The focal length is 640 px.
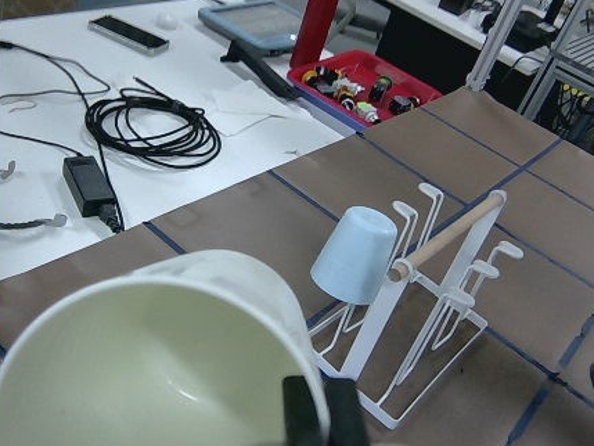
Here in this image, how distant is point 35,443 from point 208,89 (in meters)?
1.16

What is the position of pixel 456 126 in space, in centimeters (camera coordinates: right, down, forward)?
(31.6, -19.2, 127.6)

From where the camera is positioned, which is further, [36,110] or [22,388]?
[36,110]

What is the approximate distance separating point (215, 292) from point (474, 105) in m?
1.33

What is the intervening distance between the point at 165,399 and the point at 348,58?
4.552ft

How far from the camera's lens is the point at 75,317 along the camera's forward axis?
0.17 meters

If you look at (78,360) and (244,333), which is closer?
(78,360)

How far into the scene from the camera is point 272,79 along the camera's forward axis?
1.33 metres

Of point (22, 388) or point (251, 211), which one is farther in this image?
point (251, 211)

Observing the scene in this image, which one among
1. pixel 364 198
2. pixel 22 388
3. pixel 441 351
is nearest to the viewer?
pixel 22 388

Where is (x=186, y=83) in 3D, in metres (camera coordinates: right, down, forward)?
(-0.220, -0.277, 1.258)

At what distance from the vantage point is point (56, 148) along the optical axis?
38.71 inches

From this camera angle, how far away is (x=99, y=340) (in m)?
0.19

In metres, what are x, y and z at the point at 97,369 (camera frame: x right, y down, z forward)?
(-0.058, 0.042, 0.188)

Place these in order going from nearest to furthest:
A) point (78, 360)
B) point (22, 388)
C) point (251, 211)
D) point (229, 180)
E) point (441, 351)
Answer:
point (22, 388)
point (78, 360)
point (441, 351)
point (251, 211)
point (229, 180)

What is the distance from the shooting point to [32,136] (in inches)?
39.02

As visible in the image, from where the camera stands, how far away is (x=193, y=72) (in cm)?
130.4

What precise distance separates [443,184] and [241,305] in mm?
985

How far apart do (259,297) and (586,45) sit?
2.17m

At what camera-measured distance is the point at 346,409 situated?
14.3 centimetres

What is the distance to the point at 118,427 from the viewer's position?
18.8 cm

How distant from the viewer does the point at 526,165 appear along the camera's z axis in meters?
1.23

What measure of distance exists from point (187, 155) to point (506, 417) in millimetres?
628
